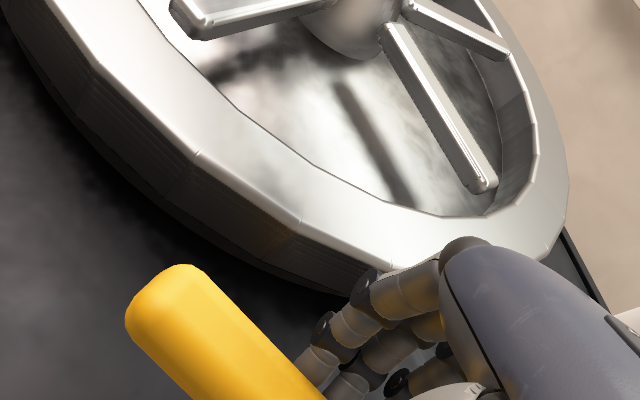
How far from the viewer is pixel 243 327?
0.571 feet

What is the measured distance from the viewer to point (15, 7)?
0.462 m

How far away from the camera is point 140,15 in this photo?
48.0 centimetres

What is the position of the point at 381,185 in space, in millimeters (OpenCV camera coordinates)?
(84, -20, 698)

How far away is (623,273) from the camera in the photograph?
2322 millimetres

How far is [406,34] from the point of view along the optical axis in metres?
0.756

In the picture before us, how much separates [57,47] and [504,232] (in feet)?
1.809

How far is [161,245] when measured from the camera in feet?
1.732

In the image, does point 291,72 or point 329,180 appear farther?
point 291,72

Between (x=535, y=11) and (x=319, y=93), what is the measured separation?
7.858 feet

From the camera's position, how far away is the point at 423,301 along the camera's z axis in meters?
0.151

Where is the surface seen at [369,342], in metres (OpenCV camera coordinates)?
(0.019, 0.053, 0.192)

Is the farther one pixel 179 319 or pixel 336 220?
pixel 336 220

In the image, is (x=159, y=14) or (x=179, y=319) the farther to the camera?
(x=159, y=14)

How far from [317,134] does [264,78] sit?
100mm

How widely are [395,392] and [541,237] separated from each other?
60.6cm

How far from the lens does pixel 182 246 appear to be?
1.777ft

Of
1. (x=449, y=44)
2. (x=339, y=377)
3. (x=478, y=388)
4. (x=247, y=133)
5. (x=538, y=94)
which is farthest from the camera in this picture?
(x=449, y=44)

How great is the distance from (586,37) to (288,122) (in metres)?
2.348

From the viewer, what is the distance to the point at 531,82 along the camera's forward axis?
102.4 cm

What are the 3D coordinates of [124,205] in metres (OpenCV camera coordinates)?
(-0.201, 0.006, 0.526)

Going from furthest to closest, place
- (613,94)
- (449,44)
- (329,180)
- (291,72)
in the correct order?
1. (613,94)
2. (449,44)
3. (291,72)
4. (329,180)

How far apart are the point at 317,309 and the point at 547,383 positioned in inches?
20.89
